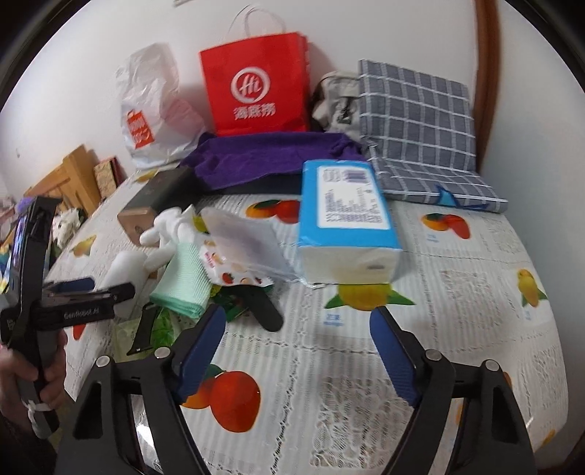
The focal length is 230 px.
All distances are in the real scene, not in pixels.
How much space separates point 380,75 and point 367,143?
6.04 inches

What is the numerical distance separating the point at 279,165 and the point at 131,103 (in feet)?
1.329

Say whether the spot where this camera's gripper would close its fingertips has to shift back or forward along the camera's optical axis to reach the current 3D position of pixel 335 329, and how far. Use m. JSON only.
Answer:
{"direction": "forward", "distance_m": 0.057}

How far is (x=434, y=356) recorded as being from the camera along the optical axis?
0.065m

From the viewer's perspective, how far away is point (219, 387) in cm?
15.2

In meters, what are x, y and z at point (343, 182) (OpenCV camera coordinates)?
(0.051, -0.074, 0.242)

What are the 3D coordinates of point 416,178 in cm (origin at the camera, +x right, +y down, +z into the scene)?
(19.6, -11.5, 32.0)

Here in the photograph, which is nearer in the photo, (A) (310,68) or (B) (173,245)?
(B) (173,245)

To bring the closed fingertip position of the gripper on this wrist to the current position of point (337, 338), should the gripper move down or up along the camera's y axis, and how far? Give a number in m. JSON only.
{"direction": "down", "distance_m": 0.041}

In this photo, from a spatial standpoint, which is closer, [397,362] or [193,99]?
[397,362]

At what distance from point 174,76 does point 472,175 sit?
0.695 m

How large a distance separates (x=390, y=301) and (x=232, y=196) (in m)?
0.279

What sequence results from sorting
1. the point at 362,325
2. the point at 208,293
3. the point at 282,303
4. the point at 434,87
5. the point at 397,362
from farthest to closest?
1. the point at 434,87
2. the point at 282,303
3. the point at 362,325
4. the point at 208,293
5. the point at 397,362

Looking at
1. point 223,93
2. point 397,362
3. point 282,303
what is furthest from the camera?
point 223,93

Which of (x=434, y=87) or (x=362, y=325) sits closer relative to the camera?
(x=362, y=325)

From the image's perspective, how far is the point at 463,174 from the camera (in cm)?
35.0

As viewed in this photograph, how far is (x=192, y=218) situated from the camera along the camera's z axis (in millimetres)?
219

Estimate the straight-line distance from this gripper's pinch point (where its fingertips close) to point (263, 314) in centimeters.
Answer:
7.0

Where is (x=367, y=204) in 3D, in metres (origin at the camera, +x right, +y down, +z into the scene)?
(0.070, -0.043, 0.213)

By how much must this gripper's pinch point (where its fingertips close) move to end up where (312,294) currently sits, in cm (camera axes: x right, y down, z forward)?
(1.3, 0.8, 8.4)

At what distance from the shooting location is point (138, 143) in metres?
0.419

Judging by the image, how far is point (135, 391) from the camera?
5.4cm

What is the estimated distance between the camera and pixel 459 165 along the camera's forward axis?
36.6 cm

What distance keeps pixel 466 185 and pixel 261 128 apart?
0.447m

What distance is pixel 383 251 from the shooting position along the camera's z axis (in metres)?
0.180

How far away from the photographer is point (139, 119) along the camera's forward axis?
0.364 m

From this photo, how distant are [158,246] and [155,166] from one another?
357 mm
